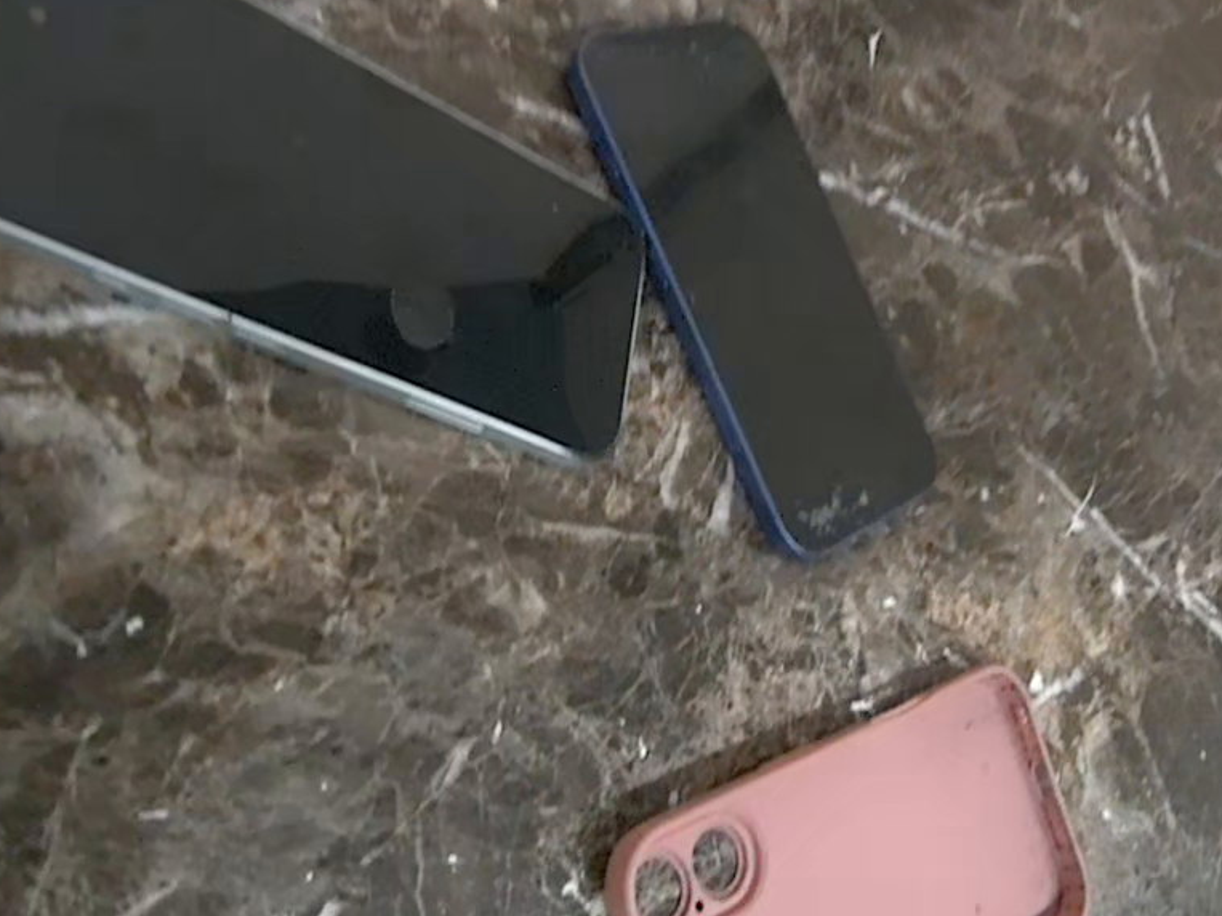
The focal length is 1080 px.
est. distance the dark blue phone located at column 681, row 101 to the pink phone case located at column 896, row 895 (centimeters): 21
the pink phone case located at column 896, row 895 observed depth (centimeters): 28
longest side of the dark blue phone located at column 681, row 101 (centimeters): 15
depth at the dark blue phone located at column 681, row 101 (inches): 12
